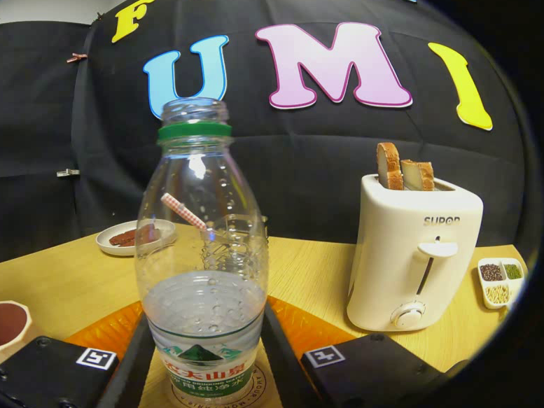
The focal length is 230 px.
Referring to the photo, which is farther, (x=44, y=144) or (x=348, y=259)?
(x=44, y=144)

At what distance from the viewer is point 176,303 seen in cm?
8.1

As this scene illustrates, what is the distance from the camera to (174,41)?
51.3 cm

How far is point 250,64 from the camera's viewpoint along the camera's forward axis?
46.9cm

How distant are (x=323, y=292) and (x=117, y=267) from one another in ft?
1.159

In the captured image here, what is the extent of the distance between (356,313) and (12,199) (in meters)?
1.139

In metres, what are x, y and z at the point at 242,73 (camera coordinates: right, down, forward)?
(-0.049, -0.368, 0.481)

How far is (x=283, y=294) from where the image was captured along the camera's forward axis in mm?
248

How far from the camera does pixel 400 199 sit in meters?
0.148

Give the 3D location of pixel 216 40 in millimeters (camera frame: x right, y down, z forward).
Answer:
(-110, -528, 473)

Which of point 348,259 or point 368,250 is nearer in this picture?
point 368,250

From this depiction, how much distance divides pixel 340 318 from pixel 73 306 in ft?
1.136

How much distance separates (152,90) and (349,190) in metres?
0.666

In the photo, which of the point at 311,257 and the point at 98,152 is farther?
the point at 98,152

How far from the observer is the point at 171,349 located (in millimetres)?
82

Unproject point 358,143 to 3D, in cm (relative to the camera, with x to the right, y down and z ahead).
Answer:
(18.9, -14.1, 44.4)

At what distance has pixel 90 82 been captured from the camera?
0.684 meters

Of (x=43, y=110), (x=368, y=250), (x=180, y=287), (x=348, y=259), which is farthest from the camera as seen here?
(x=43, y=110)

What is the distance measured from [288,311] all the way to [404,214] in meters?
0.103

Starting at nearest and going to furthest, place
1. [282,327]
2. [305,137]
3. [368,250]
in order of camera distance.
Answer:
[282,327], [368,250], [305,137]

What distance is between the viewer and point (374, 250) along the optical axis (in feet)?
0.520

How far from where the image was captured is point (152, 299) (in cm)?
8.2

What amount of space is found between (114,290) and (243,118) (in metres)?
0.489
